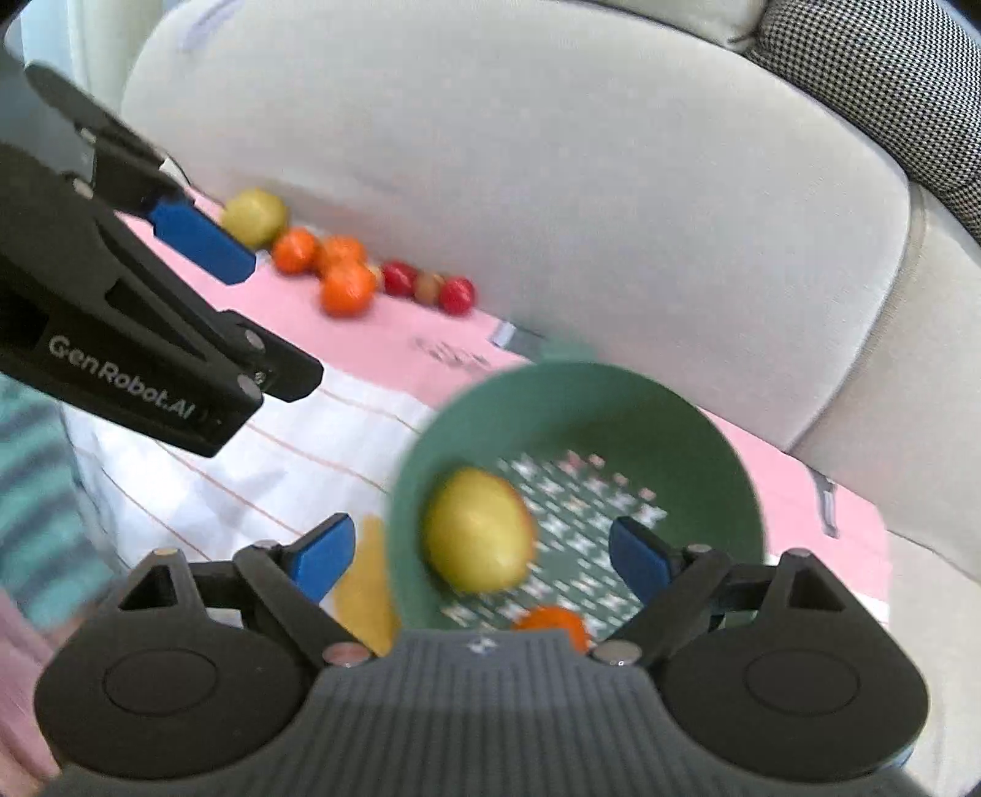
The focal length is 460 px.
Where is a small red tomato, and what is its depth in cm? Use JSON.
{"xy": [458, 297], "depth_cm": 36.4}
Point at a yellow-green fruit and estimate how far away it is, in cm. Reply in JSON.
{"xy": [478, 526], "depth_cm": 21.9}
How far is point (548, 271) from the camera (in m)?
0.344
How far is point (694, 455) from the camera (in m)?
0.271
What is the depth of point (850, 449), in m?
0.321
